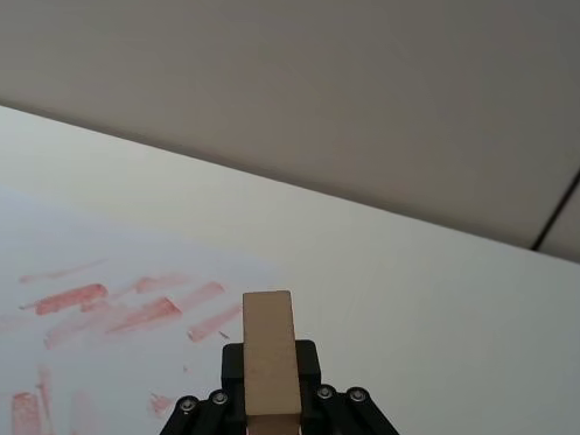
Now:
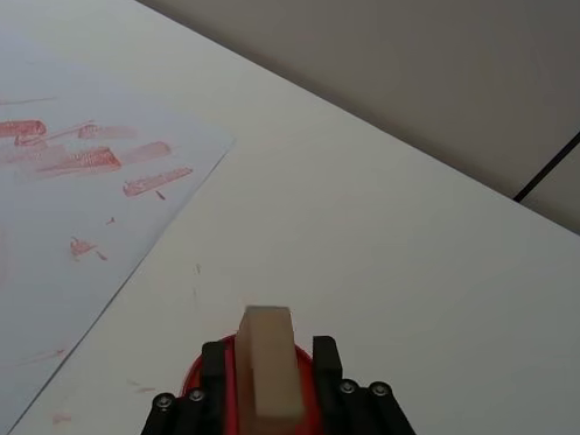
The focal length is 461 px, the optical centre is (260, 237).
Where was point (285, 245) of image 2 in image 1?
[350, 361]
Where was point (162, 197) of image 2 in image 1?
[226, 336]
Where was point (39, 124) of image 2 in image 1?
[99, 286]
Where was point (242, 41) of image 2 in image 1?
[261, 168]
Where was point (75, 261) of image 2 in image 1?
[157, 417]
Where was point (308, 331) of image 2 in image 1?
out of view
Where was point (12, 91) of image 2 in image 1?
[71, 260]
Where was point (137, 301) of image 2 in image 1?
out of view
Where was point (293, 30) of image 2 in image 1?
[307, 152]
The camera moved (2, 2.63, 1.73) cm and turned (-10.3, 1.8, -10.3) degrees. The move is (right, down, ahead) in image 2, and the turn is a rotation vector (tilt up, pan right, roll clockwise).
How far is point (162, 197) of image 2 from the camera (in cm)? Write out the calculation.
Same point in image 1: (226, 336)
Lens distortion: small
With the camera's turn undone = (226, 336) rotated by (10.3, -1.8, 10.3) degrees = (203, 243)
Disparity in y = 243 - 197 = 46 px
Pixels from centre = 243 - 237 = 6 px
Depth = (focal length · move down - pixels from centre · move ahead) / disparity = (461 · 2.63 - 6 · 1.73) / 46 = (1212.43 - 10.38) / 46 = 1202.05 / 46 = 26.1 cm
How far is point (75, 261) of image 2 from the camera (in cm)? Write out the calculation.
Same point in image 1: (157, 417)
Lens distortion: small
With the camera's turn undone = (157, 417) rotated by (10.3, -1.8, 10.3) degrees = (125, 307)
Disparity in x = 125 - 75 = 50 px
Pixels from centre = 125 - 260 = -135 px
Depth = (focal length · move right - pixels from centre · move ahead) / disparity = (461 · 2 - (-135) · 1.73) / 50 = (922 - (-233.55)) / 50 = 1155.55 / 50 = 23.1 cm
